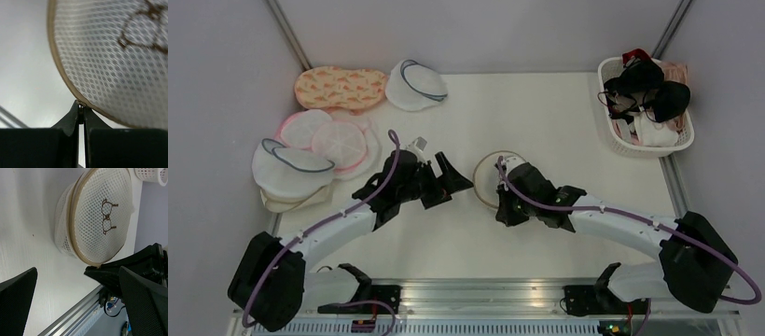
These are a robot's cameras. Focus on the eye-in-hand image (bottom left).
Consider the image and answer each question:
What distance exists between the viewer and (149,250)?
0.217m

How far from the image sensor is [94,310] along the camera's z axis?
1.548 ft

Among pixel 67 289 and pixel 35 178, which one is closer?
pixel 35 178

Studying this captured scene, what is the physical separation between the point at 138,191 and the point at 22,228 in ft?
1.794

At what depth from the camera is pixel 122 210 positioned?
24.6 centimetres

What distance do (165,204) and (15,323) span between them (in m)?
0.736

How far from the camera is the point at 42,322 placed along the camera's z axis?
0.946 feet

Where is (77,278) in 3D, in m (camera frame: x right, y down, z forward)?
(-0.016, 0.067, 0.359)

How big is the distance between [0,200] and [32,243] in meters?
0.077

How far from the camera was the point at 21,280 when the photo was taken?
4.19 inches

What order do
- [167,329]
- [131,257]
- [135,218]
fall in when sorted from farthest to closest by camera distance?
1. [135,218]
2. [131,257]
3. [167,329]

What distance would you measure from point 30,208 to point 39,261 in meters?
0.091

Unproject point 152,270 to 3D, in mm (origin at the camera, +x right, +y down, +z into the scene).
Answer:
(94, 25, 194)

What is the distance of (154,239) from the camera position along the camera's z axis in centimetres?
70.9

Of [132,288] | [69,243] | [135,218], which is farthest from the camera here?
[135,218]

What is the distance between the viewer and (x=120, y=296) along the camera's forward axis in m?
0.262

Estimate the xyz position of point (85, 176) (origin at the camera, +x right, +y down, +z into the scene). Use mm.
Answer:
(1, -91, 169)

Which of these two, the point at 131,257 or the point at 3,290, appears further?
the point at 131,257

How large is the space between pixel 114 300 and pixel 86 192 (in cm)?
52.6

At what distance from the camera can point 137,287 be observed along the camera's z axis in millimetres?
103

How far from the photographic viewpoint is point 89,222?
199mm

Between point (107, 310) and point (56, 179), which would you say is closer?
point (56, 179)

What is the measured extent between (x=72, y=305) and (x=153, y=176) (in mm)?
496
